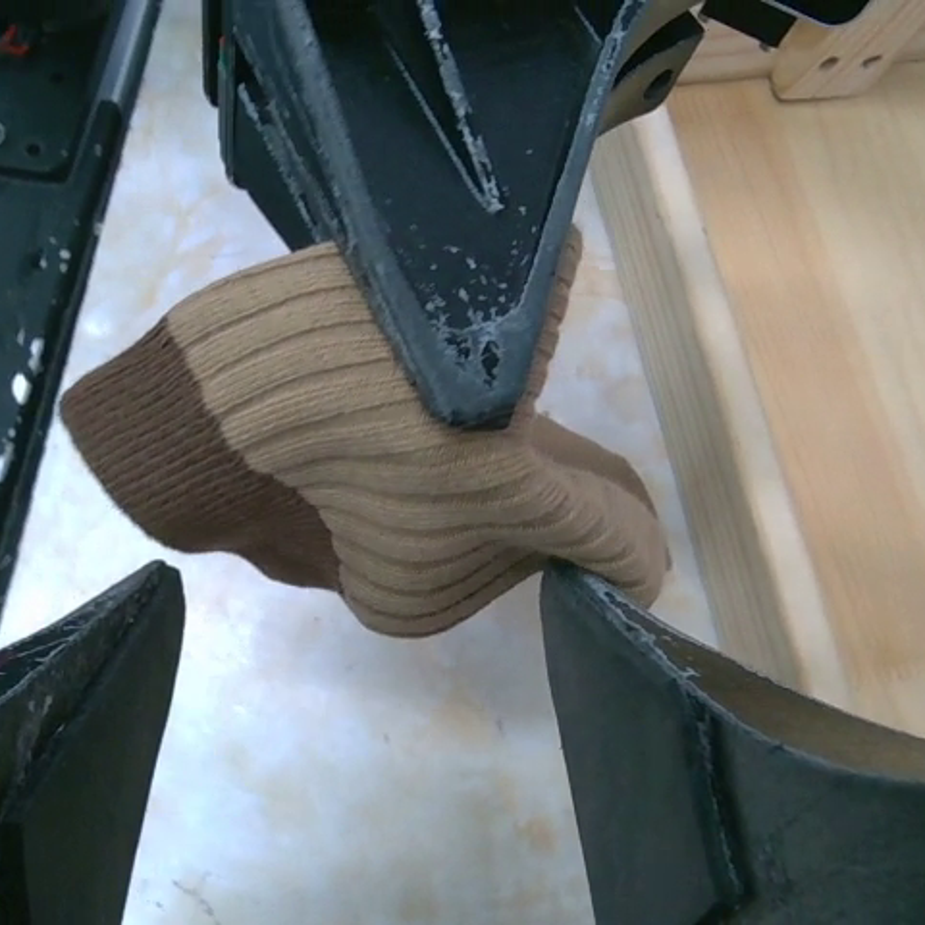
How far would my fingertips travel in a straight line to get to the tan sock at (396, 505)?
Distance is 1.1in.
